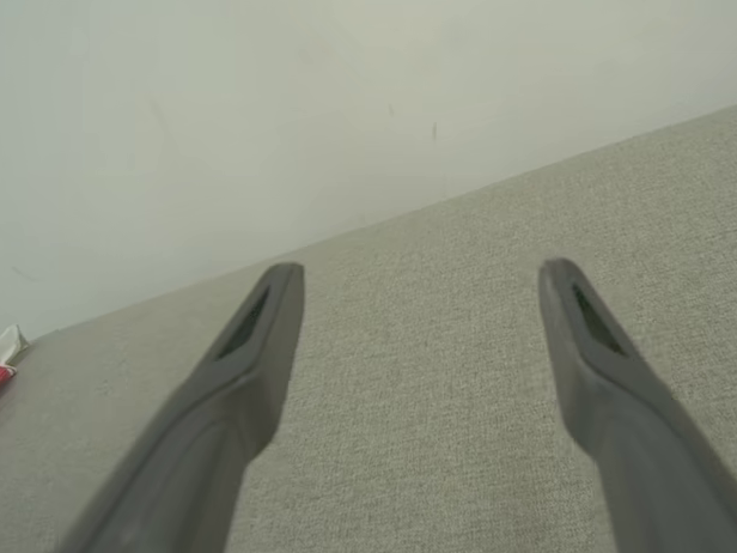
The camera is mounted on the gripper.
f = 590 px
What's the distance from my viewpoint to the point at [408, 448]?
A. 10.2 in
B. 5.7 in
A

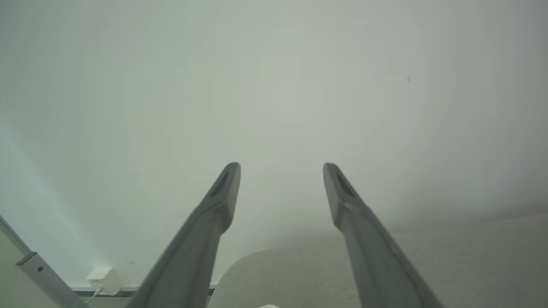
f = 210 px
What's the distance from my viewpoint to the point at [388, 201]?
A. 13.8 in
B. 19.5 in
B

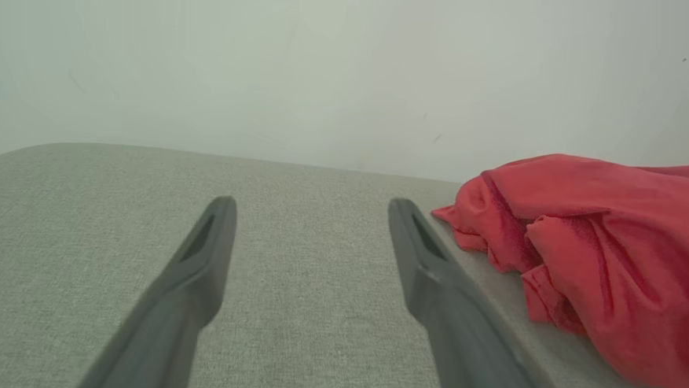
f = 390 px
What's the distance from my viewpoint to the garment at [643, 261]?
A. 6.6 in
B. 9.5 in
B

